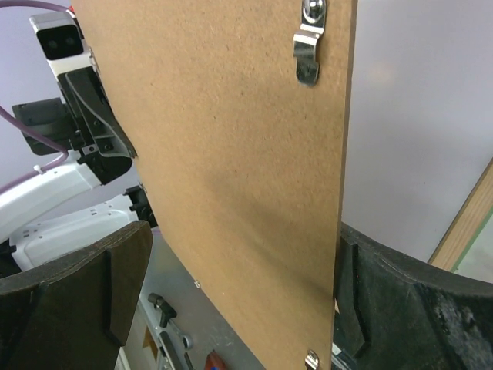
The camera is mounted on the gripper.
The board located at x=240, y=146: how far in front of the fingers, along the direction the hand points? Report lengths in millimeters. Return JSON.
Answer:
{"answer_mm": 22}
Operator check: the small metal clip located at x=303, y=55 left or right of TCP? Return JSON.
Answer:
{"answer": "right"}
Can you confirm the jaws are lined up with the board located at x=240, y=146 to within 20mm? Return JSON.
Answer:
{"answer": false}
